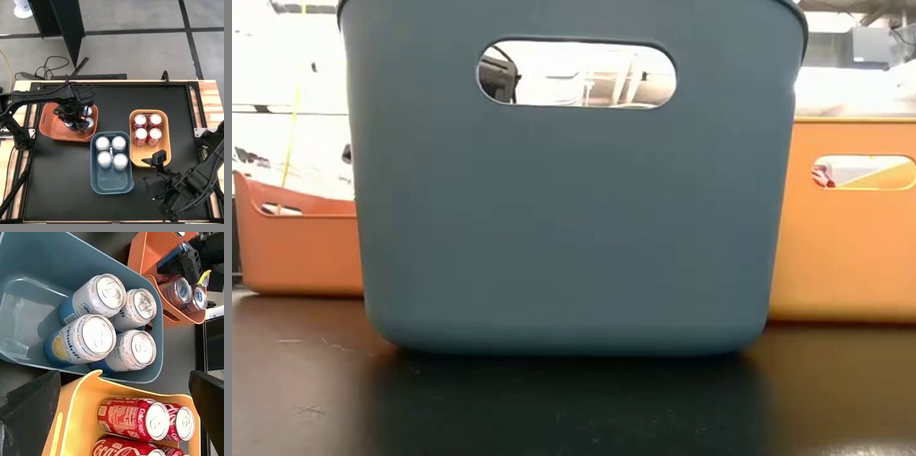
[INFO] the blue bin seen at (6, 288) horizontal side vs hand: left
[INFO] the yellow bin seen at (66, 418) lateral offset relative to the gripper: 5.6 centimetres left
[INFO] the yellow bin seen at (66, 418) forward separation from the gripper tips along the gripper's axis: 8.8 centimetres
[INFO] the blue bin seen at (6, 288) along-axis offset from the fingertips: 23.5 centimetres
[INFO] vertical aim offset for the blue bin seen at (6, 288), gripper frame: 2.8 centimetres up
